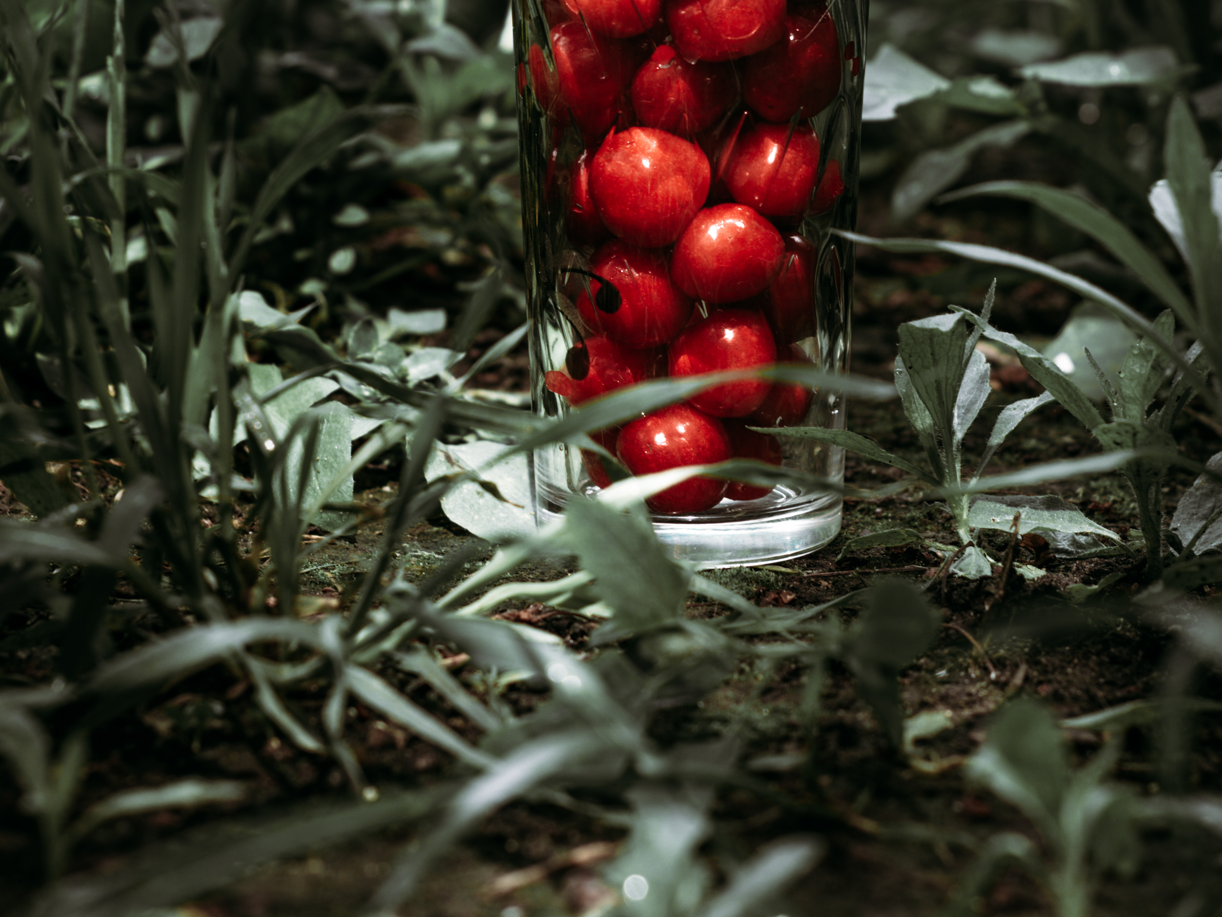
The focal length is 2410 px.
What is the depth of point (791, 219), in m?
0.490
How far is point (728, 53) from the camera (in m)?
0.475
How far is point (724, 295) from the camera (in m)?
0.477
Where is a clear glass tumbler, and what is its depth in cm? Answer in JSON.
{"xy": [694, 153], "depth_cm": 47.9}
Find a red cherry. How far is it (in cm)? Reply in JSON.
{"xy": [727, 12], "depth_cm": 47.1}
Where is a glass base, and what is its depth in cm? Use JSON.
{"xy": [733, 528], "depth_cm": 48.0}
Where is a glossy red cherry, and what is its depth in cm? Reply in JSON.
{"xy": [647, 184], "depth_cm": 47.5}
